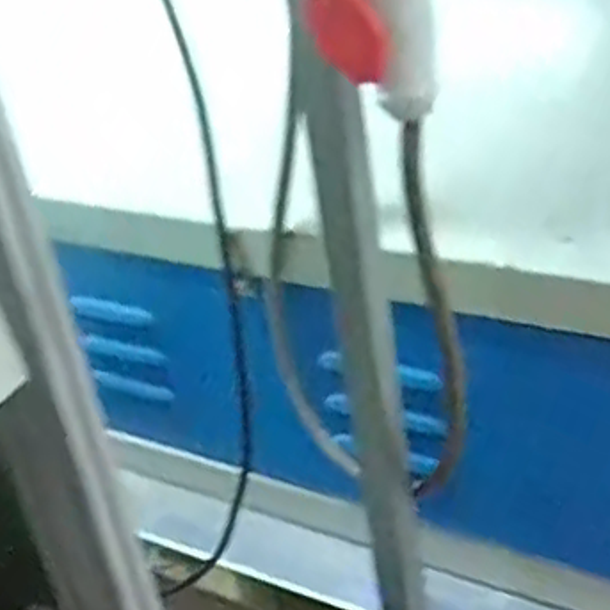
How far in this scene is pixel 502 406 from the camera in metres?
0.831

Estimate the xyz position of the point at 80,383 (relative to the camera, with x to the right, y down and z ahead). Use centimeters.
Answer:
(-13.2, 4.6, 59.7)

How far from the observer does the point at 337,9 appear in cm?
53.1

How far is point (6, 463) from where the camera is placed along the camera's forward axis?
2.126 ft

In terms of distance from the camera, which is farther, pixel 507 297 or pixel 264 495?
pixel 264 495

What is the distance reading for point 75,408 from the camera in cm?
60.2

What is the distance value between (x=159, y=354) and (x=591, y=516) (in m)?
0.479

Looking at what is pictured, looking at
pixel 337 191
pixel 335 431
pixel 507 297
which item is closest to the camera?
pixel 337 191

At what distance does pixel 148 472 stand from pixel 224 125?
1.570ft

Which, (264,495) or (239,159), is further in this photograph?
(264,495)

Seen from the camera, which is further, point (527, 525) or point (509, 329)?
point (527, 525)

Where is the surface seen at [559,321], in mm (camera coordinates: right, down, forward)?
(193, 12, 746)

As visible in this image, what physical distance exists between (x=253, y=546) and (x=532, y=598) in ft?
1.082

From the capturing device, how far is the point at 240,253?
90.0 centimetres

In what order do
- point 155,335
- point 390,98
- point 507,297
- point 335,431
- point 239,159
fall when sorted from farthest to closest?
point 155,335, point 335,431, point 239,159, point 507,297, point 390,98

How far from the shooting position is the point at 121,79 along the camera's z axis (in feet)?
2.926

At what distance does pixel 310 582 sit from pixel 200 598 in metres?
0.124

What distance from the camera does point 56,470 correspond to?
628 mm

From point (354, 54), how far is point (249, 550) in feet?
2.281

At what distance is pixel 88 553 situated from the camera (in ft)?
2.166

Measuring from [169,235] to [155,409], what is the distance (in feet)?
0.792

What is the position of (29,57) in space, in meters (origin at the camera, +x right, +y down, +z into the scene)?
(-0.251, -0.225, 0.922)

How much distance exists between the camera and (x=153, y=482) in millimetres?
1142
